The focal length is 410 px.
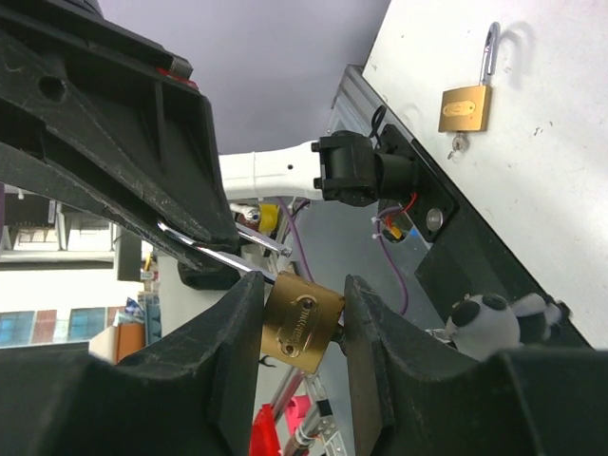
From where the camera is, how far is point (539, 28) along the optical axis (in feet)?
1.33

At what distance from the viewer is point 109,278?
116.48 inches

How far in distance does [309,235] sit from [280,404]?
43.4 centimetres

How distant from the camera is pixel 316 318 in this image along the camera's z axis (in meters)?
0.14

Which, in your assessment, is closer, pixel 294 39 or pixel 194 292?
pixel 294 39

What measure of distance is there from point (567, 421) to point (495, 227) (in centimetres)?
46.2

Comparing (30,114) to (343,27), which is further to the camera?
(343,27)

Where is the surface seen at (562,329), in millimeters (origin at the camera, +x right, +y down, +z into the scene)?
(241, 94, 375)

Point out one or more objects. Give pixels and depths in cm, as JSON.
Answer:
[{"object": "brass padlock", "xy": [296, 328], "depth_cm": 14.6}]

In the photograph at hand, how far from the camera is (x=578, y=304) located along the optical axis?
365mm

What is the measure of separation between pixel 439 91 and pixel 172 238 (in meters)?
0.48

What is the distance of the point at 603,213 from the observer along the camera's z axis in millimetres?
346

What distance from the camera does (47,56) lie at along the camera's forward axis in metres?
0.15

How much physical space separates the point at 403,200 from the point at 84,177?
476 mm

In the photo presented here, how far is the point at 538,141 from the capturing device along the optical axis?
0.40 metres

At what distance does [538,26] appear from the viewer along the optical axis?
40.6 cm

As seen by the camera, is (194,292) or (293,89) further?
(194,292)

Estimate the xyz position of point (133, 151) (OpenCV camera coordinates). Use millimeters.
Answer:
(-63, -28, 153)
